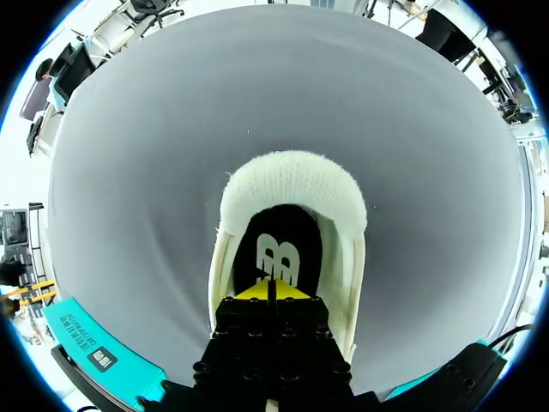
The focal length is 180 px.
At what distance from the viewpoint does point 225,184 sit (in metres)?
0.162

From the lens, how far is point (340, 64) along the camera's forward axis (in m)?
0.151

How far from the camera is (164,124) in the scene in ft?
0.555

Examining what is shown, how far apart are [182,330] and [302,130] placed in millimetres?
265

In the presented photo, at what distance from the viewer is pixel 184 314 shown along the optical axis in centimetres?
16.8

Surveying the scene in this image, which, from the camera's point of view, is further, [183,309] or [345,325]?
[183,309]

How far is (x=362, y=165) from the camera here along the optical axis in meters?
0.152

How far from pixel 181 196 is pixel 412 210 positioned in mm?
238

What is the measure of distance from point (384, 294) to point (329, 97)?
0.701 feet

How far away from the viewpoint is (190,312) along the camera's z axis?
16.8 cm

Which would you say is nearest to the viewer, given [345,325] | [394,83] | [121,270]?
[345,325]

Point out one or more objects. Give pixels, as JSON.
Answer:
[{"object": "insole", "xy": [279, 252]}]

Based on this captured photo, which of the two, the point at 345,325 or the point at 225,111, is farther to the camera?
the point at 225,111

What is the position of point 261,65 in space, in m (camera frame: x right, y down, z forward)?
(-0.013, -0.166, 0.159)

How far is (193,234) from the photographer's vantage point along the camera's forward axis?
0.166 meters

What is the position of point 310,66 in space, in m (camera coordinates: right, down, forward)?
(0.044, -0.163, 0.154)

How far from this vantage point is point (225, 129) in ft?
0.533

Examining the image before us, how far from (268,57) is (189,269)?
10.04 inches
